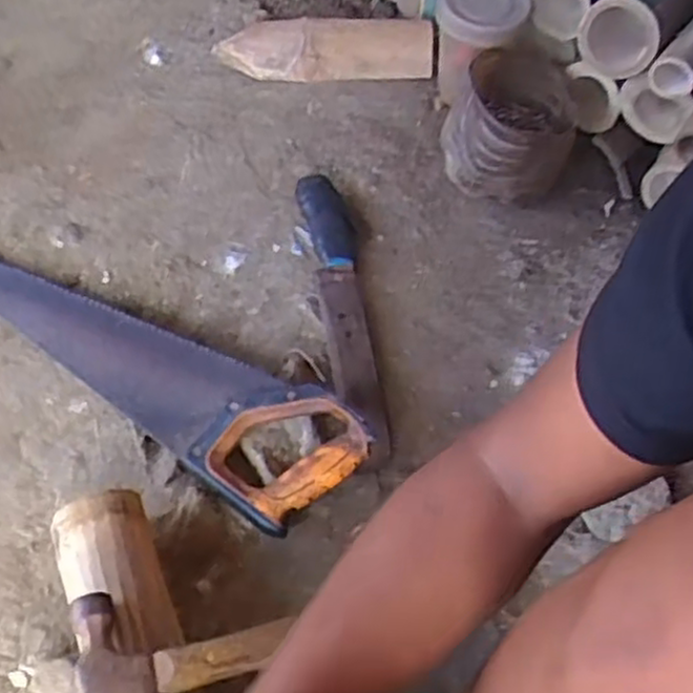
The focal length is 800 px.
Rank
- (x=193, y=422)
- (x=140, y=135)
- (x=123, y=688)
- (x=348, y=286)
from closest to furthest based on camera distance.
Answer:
(x=123, y=688) < (x=193, y=422) < (x=348, y=286) < (x=140, y=135)

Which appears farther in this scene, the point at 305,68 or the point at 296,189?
the point at 305,68

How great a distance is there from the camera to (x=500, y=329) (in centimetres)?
87.6

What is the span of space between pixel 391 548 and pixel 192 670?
254 mm

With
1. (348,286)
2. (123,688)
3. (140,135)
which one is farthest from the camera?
(140,135)

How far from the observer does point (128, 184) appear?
3.134ft

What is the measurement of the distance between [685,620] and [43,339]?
28.35 inches

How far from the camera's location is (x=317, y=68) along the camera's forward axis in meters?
1.044

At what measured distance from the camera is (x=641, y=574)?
0.828ft

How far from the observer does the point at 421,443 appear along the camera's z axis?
2.604 feet

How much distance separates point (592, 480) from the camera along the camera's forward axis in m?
0.364

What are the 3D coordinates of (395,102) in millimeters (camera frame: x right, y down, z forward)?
(64, -321, 1041)

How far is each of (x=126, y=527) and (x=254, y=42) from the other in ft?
2.188

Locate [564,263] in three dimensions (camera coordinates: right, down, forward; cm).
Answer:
(25.3, -9.7, 92.6)

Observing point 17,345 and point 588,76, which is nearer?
point 17,345

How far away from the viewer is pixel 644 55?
2.775ft

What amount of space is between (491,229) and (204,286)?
13.70 inches

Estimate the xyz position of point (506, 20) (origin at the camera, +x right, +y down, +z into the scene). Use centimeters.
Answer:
(18.4, -37.5, 91.2)

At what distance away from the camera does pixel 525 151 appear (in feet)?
2.863

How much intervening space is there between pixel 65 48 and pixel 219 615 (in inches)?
31.12

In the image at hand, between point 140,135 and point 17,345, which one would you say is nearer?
point 17,345

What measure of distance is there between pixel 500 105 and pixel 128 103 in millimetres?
482

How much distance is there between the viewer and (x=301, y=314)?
865mm
